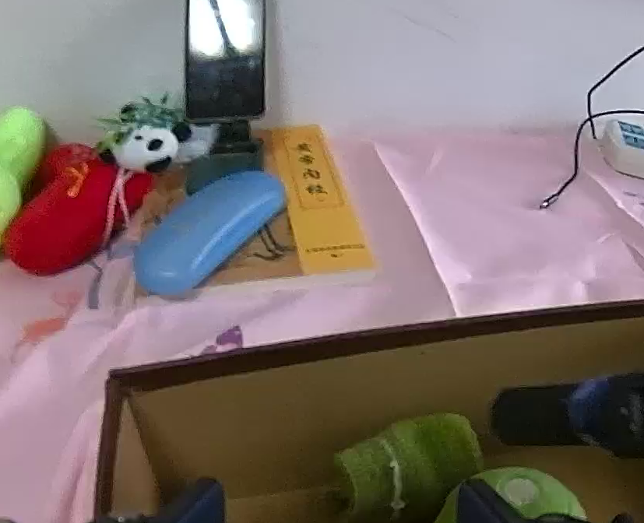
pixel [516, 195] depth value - 0.53 m.
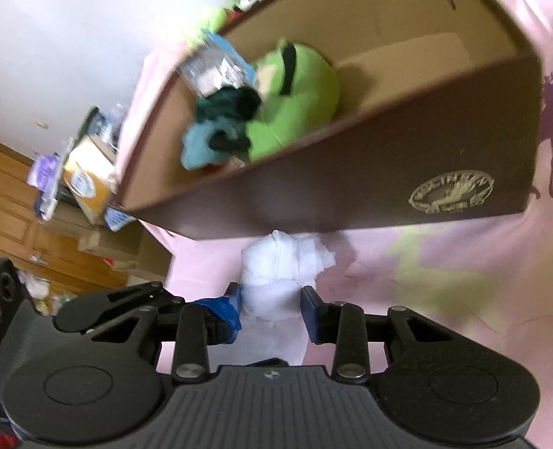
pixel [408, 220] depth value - 0.15 m.
